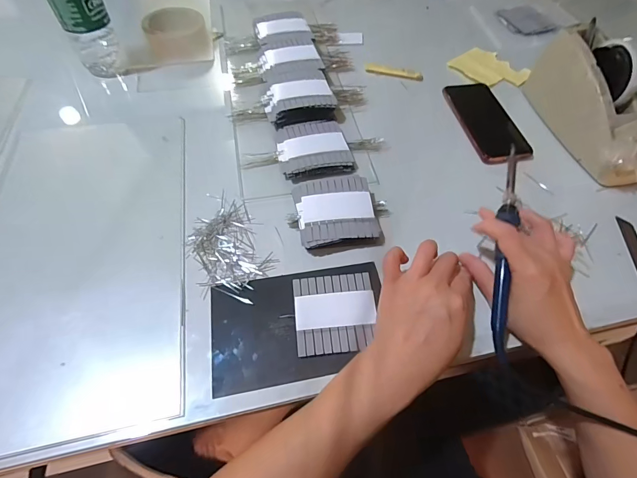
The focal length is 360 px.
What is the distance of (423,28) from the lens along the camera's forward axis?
67.9 centimetres

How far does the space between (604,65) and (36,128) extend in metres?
0.724

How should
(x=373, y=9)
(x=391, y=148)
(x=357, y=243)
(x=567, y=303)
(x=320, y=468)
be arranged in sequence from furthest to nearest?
(x=373, y=9)
(x=391, y=148)
(x=357, y=243)
(x=567, y=303)
(x=320, y=468)

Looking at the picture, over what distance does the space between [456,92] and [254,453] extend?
53.5 centimetres

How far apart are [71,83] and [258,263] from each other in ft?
1.387

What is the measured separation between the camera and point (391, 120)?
1.689 ft

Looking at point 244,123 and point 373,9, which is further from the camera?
point 373,9

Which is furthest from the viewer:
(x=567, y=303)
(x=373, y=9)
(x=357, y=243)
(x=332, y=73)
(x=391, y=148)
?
(x=373, y=9)

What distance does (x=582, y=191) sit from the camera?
1.482 ft

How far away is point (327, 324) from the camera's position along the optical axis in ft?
1.154

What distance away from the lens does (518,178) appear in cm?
46.5

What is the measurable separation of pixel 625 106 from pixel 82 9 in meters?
0.705

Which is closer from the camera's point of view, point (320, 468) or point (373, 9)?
point (320, 468)

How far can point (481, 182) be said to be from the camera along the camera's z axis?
1.454ft

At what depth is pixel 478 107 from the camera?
527 mm

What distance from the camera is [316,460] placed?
281 mm

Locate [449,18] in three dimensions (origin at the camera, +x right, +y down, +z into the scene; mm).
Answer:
(258, -432, 690)

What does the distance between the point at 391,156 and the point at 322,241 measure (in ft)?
0.571

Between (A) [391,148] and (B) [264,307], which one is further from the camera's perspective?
(A) [391,148]

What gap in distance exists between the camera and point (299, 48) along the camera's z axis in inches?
21.81

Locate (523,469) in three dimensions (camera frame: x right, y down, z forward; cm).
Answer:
(29.5, 33.2, 51.8)

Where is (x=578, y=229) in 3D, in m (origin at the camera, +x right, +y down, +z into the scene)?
(0.309, -0.011, 0.417)

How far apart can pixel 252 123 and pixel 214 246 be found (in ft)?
0.640
